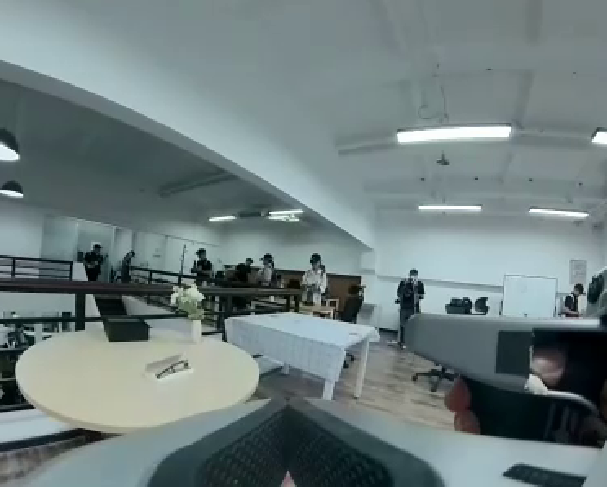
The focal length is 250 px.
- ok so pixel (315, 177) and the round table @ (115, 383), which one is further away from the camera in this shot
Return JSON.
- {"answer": "pixel (315, 177)"}
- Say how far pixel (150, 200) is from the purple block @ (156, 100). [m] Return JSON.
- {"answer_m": null}
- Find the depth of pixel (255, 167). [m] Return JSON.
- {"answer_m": 2.29}
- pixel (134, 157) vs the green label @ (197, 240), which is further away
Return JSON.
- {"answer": null}
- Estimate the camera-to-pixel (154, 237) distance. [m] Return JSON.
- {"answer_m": 5.58}
